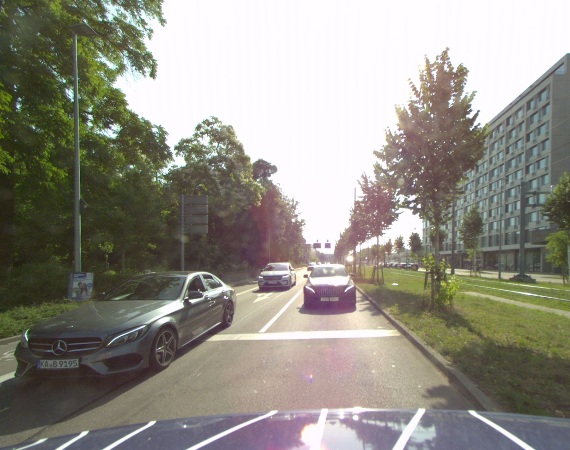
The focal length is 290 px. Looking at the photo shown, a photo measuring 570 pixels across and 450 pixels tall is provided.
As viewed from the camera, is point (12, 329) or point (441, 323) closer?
point (441, 323)

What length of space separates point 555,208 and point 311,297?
20.9 m

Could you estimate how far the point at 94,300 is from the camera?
10.7 meters

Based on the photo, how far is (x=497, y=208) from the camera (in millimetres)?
55023

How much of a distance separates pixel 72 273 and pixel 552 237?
44.6 m

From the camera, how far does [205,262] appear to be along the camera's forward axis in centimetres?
2177

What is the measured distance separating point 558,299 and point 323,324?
10.8 metres

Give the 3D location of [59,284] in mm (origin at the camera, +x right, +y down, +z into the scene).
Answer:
(-7361, 2055, 10479)

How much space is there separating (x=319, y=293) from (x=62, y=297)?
8.41 m

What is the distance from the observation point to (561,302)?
9596 mm

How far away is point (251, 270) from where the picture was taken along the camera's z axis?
28171mm

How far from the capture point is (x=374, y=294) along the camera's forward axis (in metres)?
12.5

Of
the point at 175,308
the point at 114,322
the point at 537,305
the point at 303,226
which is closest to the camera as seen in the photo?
the point at 114,322

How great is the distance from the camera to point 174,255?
70.2 feet

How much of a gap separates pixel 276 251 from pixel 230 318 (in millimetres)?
35492

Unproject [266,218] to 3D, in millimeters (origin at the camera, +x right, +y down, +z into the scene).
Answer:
(-1795, -577, 31745)

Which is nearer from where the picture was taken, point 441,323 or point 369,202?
point 441,323

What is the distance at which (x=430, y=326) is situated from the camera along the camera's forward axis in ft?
20.7

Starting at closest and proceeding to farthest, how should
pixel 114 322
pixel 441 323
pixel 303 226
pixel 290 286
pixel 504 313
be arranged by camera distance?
1. pixel 114 322
2. pixel 441 323
3. pixel 504 313
4. pixel 290 286
5. pixel 303 226

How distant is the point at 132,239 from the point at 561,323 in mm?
15183

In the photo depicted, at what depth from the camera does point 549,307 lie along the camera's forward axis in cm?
880

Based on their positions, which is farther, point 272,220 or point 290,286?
point 272,220

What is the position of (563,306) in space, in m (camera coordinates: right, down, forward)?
(10.03, 2.86, 8.74)
